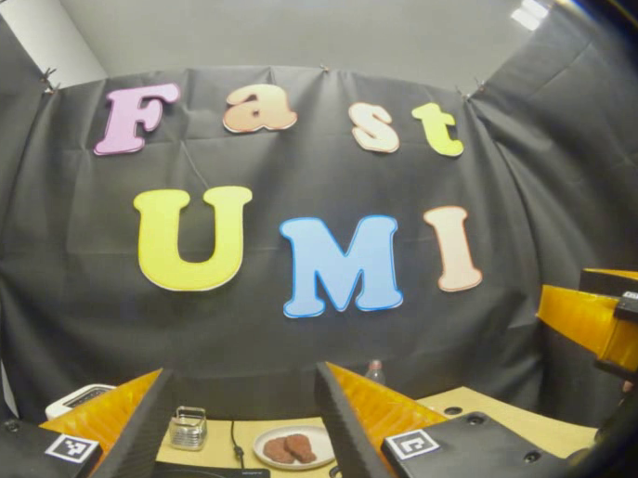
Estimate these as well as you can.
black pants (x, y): not found
point 156,62 distance from lens: 200 cm
range point 201,302 to point 218,191: 37 cm
the small metal container z distance from camera: 53 cm
